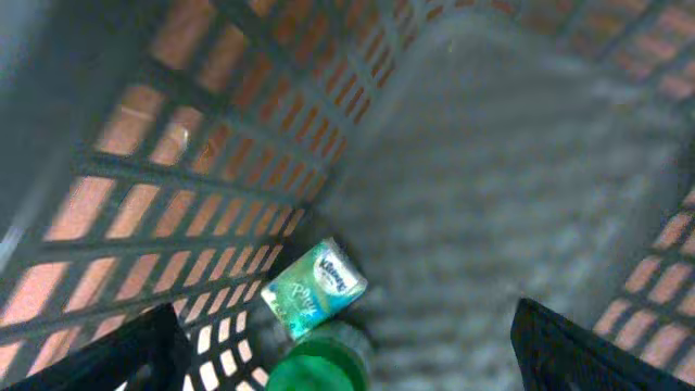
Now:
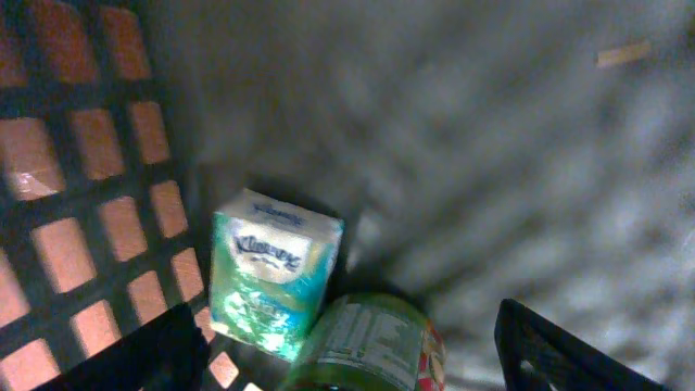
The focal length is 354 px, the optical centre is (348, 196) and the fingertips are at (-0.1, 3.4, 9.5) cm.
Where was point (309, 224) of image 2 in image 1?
[356, 275]
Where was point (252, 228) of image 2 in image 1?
[334, 260]
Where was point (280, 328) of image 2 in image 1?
[305, 315]
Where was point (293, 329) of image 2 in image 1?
[311, 320]
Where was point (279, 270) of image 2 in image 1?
[331, 287]
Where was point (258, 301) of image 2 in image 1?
[307, 295]
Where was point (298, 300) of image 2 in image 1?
[328, 306]
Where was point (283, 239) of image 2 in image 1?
[345, 274]
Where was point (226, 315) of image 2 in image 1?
[281, 292]
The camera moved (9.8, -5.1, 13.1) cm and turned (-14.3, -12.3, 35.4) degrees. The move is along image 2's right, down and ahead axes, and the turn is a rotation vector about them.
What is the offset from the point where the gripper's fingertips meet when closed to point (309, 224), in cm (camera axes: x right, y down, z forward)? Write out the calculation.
Same point in image 1: (356, 275)
Lens distortion: small
Without the rotation = (356, 275) rotated by (14.3, 12.3, -35.4) degrees = (447, 149)
Disparity in x = 447 - 309 = 138 px
Pixels from centre = 447 - 348 = 99 px
Depth = (focal length × move right - pixels from centre × move ahead) / disparity = (354 × 9.8 - 99 × 13.1) / 138 = (3469.2 - 1296.9) / 138 = 2172.3 / 138 = 15.7 cm
Right of the camera = (x - centre x) × depth / focal length = (309 - 348) × 15.7 / 354 = -1.7 cm
Down from the camera = (y - centre y) × depth / focal length = (224 - 196) × 15.7 / 354 = 1.2 cm
Offset = (right, down, depth) - fingertips = (-1.7, 1.2, 15.7) - (-0.1, 3.4, 9.5) = (-1.6, -2.2, 6.2) cm
Between the fingers? no
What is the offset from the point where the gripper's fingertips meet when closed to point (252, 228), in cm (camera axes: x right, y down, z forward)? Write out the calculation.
Same point in image 1: (334, 260)
Lens distortion: small
Without the rotation = (334, 260) rotated by (14.3, 12.3, -35.4) degrees = (419, 150)
Disparity in x = 419 - 252 = 167 px
Pixels from centre = 419 - 348 = 71 px
Depth = (focal length × move right - pixels from centre × move ahead) / disparity = (354 × 9.8 - 71 × 13.1) / 167 = (3469.2 - 930.1) / 167 = 2539.1 / 167 = 15.2 cm
Right of the camera = (x - centre x) × depth / focal length = (252 - 348) × 15.2 / 354 = -4.1 cm
Down from the camera = (y - centre y) × depth / focal length = (228 - 196) × 15.2 / 354 = 1.4 cm
Offset = (right, down, depth) - fingertips = (-4.1, 1.4, 15.2) - (-0.1, 3.4, 9.5) = (-4.0, -2.0, 5.7) cm
Between the fingers? no
